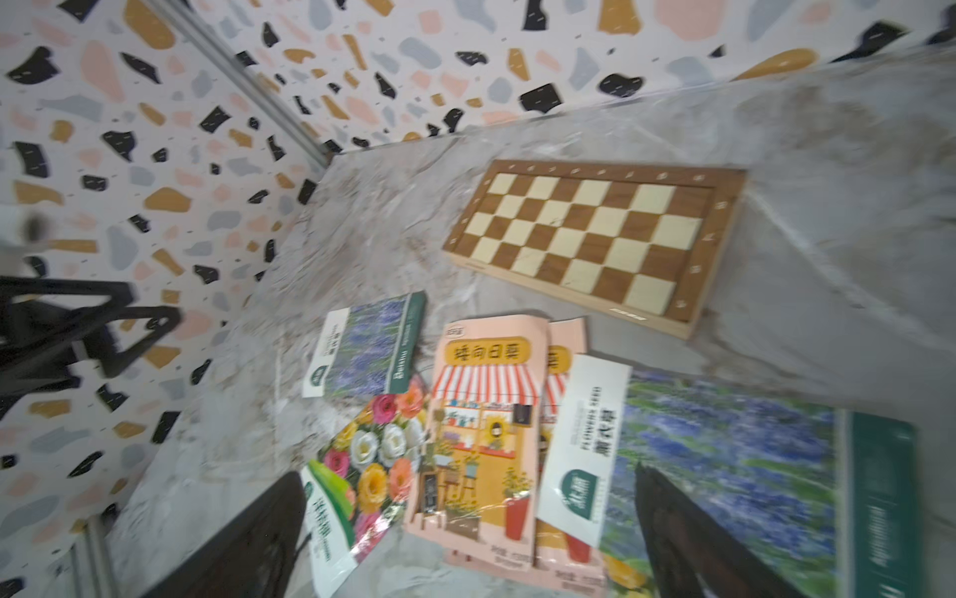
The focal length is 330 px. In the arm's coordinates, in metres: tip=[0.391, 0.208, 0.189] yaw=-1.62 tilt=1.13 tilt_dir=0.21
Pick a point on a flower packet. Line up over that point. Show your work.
Flower packet: pixel (476, 482)
Spot straight below the gripper: (595, 521)
Error right in the picture ~ -0.085 m
Error up in the picture ~ 0.025 m
Picture right, in the arm's axes = (cos(yaw), sin(yaw)) = (cos(-1.62), sin(-1.62)) = (-0.049, -0.999)
Picture up, in the arm's axes = (-sin(yaw), cos(yaw)) = (0.999, -0.049)
Move = error right * picture right + error up * picture up = -0.085 * (-0.049, -0.999) + 0.025 * (0.999, -0.049) = (0.029, 0.084) m
New position = tip + move = (0.391, 0.208) + (0.029, 0.084) = (0.420, 0.292) m
Length of the move = sqrt(0.029**2 + 0.084**2) = 0.089 m
Lined up to begin with (within 0.02 m)? 0.089 >= 0.02, so no
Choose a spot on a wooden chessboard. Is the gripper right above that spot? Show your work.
Wooden chessboard: pixel (605, 235)
Spot straight below the gripper: (595, 521)
Error right in the picture ~ 0.050 m
Error up in the picture ~ 0.183 m
Picture right, in the arm's axes = (cos(yaw), sin(yaw)) = (cos(-1.62), sin(-1.62)) = (-0.049, -0.999)
Picture up, in the arm's axes = (-sin(yaw), cos(yaw)) = (0.999, -0.049)
Move = error right * picture right + error up * picture up = 0.050 * (-0.049, -0.999) + 0.183 * (0.999, -0.049) = (0.180, -0.059) m
New position = tip + move = (0.391, 0.208) + (0.180, -0.059) = (0.571, 0.149) m
Length of the move = sqrt(0.180**2 + (-0.059)**2) = 0.189 m
Lined up (within 0.02 m)? 0.189 >= 0.02, so no
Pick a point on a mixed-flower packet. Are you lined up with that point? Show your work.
Mixed-flower packet: pixel (360, 474)
Spot straight below the gripper: (595, 521)
Error right in the picture ~ -0.213 m
Error up in the picture ~ 0.038 m
Picture right, in the arm's axes = (cos(yaw), sin(yaw)) = (cos(-1.62), sin(-1.62)) = (-0.049, -0.999)
Picture up, in the arm's axes = (-sin(yaw), cos(yaw)) = (0.999, -0.049)
Move = error right * picture right + error up * picture up = -0.213 * (-0.049, -0.999) + 0.038 * (0.999, -0.049) = (0.048, 0.211) m
New position = tip + move = (0.391, 0.208) + (0.048, 0.211) = (0.439, 0.419) m
Length of the move = sqrt(0.048**2 + 0.211**2) = 0.216 m
Lined up (within 0.02 m)? 0.216 >= 0.02, so no
